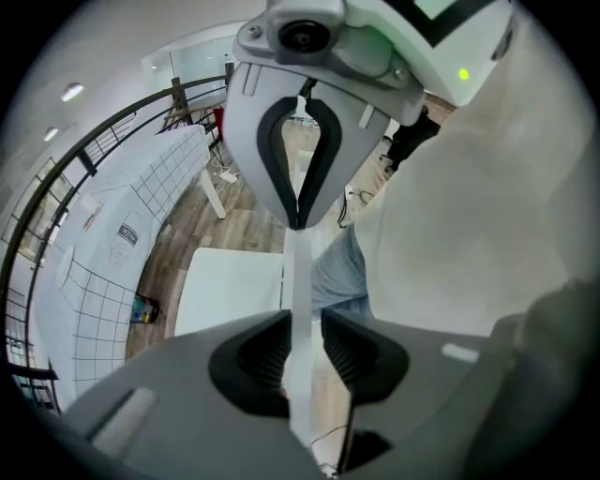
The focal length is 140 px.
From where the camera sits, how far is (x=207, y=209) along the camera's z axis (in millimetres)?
1121

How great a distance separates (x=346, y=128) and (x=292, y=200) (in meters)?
0.054

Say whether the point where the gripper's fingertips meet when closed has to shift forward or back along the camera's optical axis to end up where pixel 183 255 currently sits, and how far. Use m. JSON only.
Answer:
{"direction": "forward", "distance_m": 0.794}

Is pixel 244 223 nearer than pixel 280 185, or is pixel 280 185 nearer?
pixel 280 185

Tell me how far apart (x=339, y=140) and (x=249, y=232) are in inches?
43.38

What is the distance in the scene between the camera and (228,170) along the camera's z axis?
4.636 ft

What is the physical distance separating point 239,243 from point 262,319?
1046 mm

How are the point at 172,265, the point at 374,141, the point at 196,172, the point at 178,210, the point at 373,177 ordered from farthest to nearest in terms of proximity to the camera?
the point at 373,177 → the point at 178,210 → the point at 172,265 → the point at 196,172 → the point at 374,141

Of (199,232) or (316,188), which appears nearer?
(316,188)

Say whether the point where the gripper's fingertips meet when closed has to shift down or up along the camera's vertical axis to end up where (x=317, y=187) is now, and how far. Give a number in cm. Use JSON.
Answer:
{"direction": "up", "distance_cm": 8.6}

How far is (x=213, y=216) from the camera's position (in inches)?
43.21

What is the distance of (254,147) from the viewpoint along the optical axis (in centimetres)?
6.6

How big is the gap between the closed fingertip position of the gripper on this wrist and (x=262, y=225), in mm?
1078

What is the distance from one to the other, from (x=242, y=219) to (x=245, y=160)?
1159 mm

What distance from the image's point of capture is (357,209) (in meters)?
1.335

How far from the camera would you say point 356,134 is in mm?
66

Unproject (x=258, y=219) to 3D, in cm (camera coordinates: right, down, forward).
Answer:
(-37.9, -16.4, 113.8)

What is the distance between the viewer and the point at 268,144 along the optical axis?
0.066 m

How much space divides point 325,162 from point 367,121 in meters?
0.034

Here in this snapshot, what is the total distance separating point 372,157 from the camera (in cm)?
200.2

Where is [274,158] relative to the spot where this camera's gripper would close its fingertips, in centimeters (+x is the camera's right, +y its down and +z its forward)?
(-2.5, -9.9, -3.7)

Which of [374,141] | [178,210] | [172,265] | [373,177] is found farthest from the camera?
[373,177]

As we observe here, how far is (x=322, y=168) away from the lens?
7.7cm

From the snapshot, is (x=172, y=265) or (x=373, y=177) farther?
(x=373, y=177)

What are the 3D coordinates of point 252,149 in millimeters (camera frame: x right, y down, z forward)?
(-28, -49, 67)

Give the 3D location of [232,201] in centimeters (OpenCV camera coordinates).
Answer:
(-65.5, -35.6, 120.2)

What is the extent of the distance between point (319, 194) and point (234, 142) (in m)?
0.058
